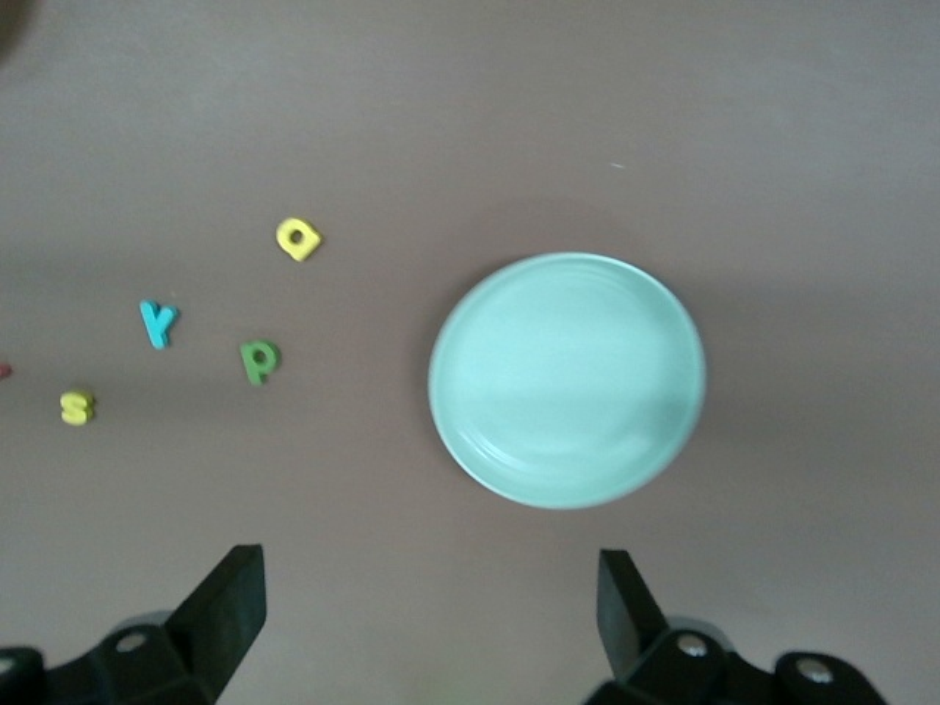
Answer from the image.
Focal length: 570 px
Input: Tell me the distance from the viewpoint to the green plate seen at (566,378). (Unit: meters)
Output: Approximately 0.433 meters
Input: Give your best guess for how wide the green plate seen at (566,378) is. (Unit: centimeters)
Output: Approximately 20.2 centimeters
